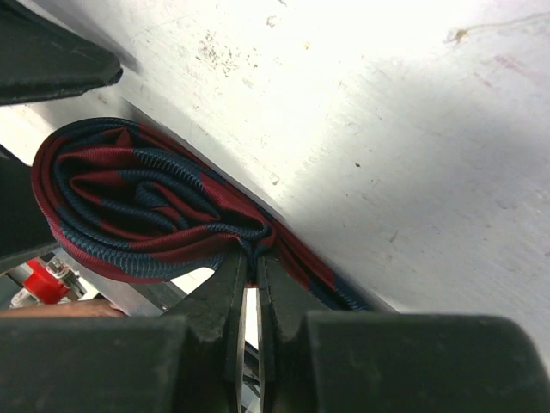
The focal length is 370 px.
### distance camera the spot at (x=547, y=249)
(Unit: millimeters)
Depth: 80 millimeters.

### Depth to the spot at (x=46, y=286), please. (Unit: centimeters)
Maybe 95.1 centimeters.

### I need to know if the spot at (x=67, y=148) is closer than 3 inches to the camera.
no

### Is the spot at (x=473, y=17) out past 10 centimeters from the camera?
no

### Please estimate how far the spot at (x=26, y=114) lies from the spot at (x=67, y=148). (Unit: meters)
Straight line: 0.125 meters.

